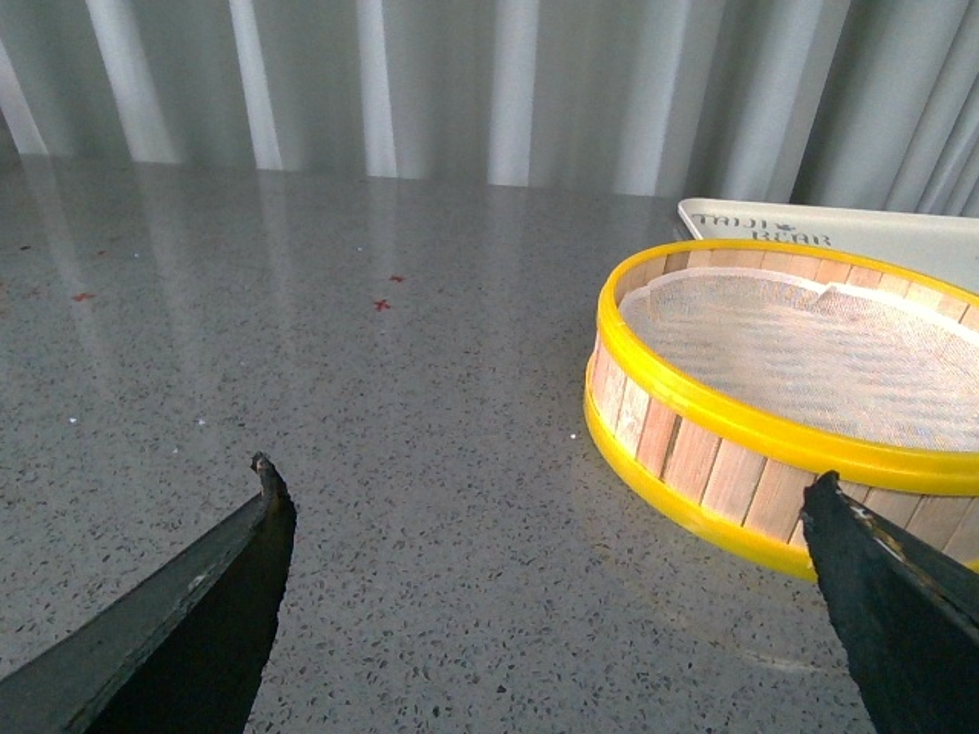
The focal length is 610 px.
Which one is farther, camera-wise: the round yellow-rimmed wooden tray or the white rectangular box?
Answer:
white rectangular box
